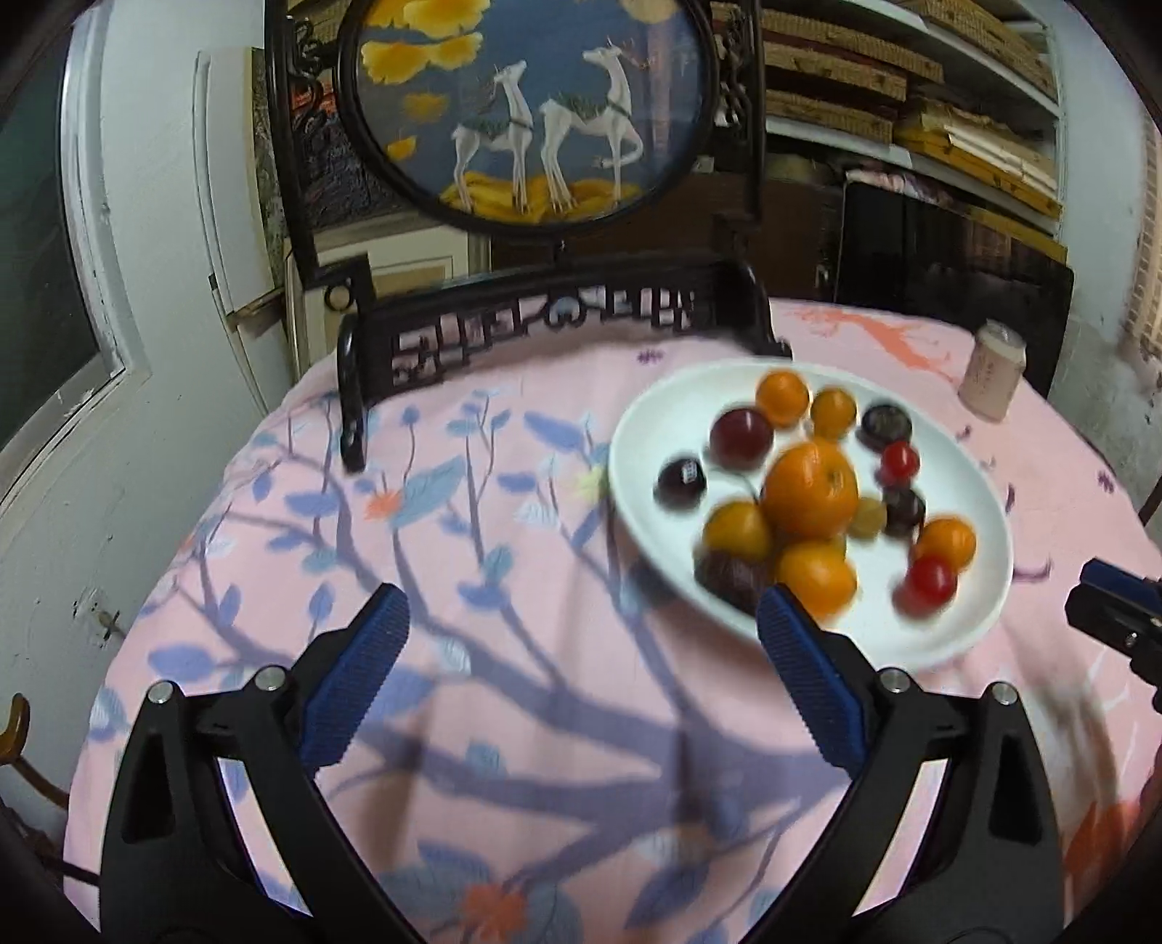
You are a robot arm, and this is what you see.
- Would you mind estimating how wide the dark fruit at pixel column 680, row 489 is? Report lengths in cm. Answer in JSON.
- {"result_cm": 2.6}
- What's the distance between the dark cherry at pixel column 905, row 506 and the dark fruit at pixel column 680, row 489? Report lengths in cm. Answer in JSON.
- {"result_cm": 13.3}
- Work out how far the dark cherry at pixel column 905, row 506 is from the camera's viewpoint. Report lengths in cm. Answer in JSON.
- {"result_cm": 20.0}
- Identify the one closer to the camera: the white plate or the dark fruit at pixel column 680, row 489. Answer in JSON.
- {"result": "dark fruit"}
